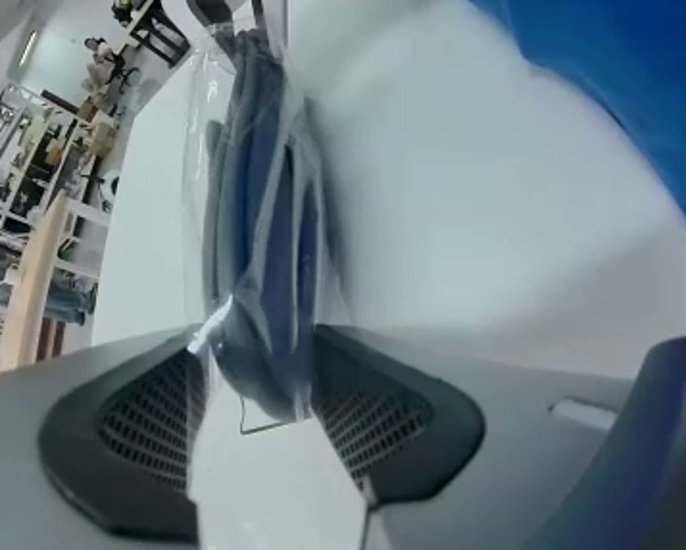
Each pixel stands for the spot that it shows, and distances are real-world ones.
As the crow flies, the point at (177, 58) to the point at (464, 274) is four hundred seven centimetres.
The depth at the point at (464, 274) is sixteen centimetres.
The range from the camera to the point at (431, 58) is eighteen centimetres.
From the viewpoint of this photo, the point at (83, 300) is one hundred ninety centimetres away.
